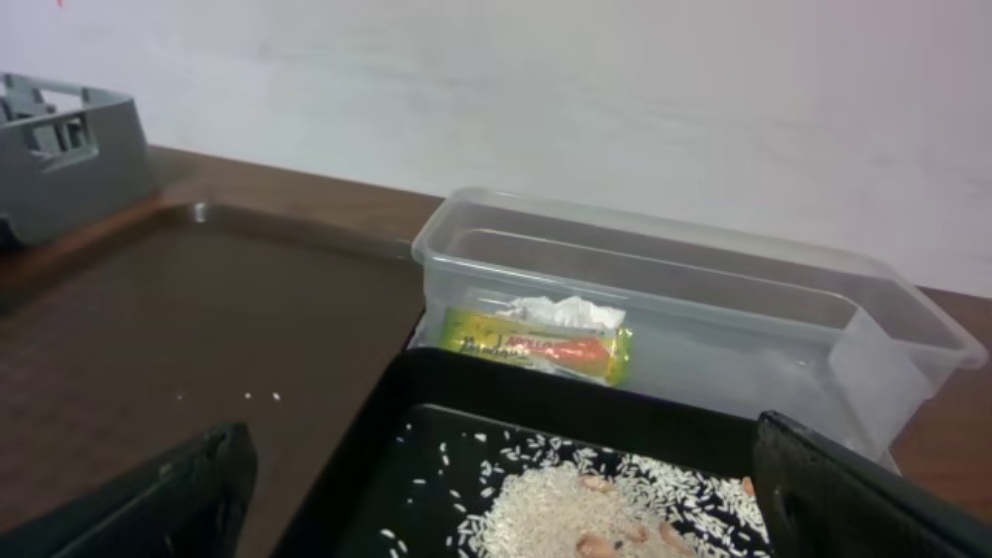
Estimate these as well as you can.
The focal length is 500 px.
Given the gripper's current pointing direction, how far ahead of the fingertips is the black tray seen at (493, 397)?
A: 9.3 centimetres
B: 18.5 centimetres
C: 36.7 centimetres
B
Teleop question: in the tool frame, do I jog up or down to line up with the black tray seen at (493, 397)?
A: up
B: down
B
